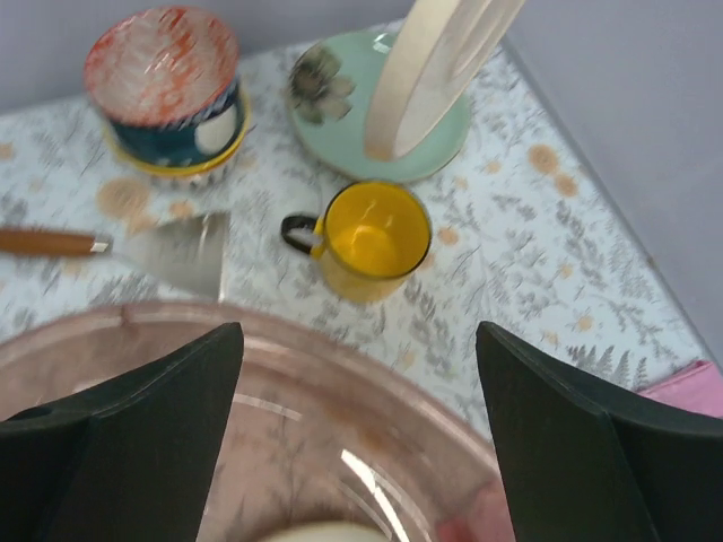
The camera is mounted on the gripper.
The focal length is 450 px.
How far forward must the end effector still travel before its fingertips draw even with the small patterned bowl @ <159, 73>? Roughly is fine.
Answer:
272 mm
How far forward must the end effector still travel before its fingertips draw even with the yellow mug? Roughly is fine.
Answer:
233 mm
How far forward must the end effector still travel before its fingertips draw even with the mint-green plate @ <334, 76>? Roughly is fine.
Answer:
402 mm
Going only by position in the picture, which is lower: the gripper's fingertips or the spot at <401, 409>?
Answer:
the spot at <401, 409>
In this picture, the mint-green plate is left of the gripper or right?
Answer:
left
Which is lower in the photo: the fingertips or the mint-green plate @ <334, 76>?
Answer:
the fingertips
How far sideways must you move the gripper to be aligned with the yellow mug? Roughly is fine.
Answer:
right by 14 mm
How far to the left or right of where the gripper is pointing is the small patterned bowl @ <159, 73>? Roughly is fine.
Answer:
left by 164 mm
